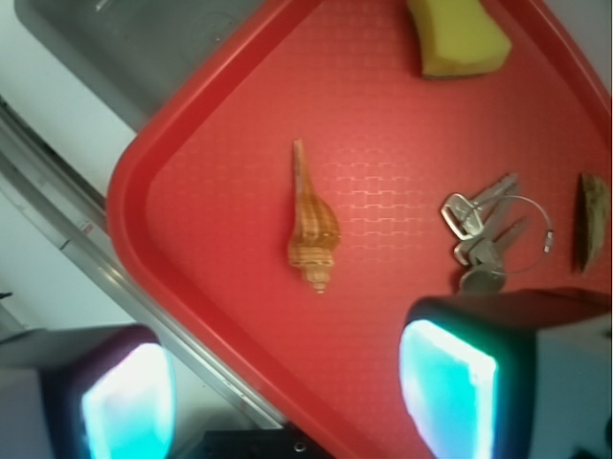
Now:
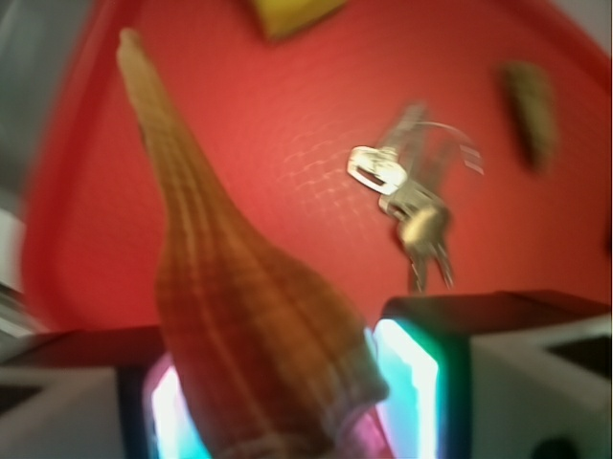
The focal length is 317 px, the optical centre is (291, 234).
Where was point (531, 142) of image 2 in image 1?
[586, 243]
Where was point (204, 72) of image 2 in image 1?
[354, 78]
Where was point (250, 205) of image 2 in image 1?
[347, 206]
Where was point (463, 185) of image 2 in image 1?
[521, 258]
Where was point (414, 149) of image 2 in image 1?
[497, 213]
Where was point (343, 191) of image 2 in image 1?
[428, 225]
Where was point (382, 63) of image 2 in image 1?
[498, 133]
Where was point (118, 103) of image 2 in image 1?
[268, 72]
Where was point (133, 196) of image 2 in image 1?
[248, 158]
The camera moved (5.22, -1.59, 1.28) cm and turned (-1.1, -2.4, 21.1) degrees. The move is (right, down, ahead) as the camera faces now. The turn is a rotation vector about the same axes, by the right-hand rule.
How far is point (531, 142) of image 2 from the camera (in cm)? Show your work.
Match in image 1: (586, 243)
Lens distortion: too large to triangulate
Depth by eye ~ 15.8 cm
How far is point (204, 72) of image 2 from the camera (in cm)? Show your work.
Match in image 1: (354, 78)
Lens distortion: small
Without the rotation = (354, 78) rotated by (1.1, 2.4, -21.1) degrees = (306, 55)
Shift in x = 306 - 204 = 102 px
Pixels from centre = 306 - 291 = 15 px
Depth = (focal length * move right - pixels from centre * move ahead) / shift = (317 * 5.22 - 15 * 1.28) / 102 = (1654.74 - 19.2) / 102 = 1635.54 / 102 = 16.0 cm
